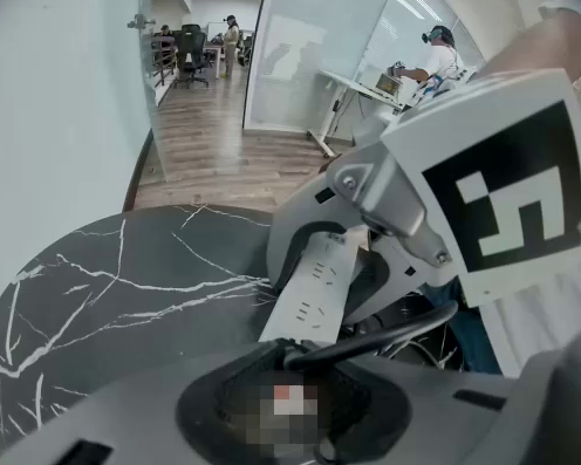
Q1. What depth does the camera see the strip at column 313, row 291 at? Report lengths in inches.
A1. It's about 5.9 in away.

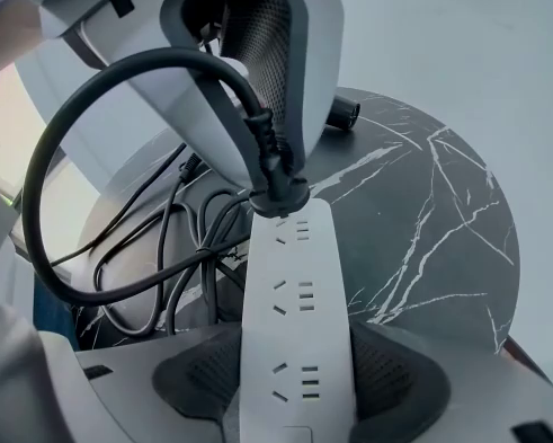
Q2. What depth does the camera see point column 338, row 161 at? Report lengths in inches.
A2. It's about 7.9 in away.

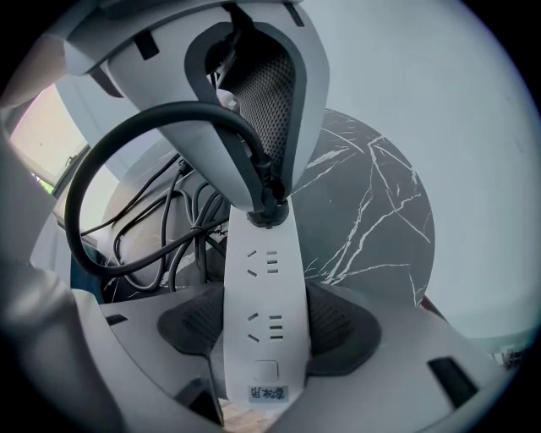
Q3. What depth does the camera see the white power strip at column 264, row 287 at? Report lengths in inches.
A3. It's about 3.3 in away.

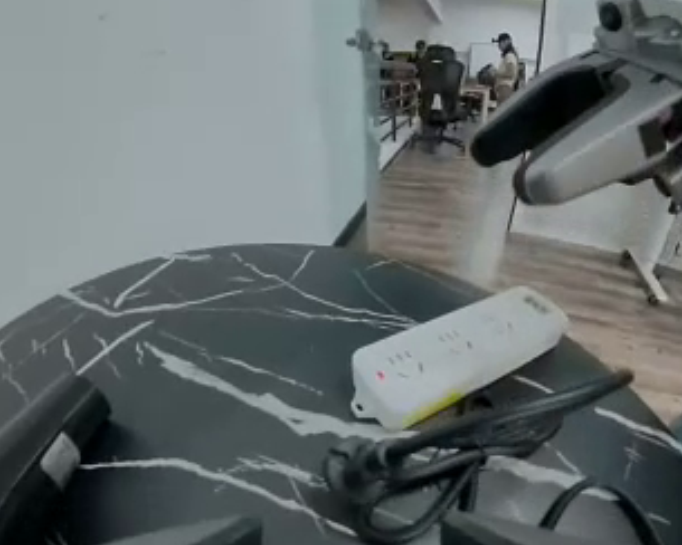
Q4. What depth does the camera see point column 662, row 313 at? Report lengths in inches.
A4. It's about 56.4 in away.

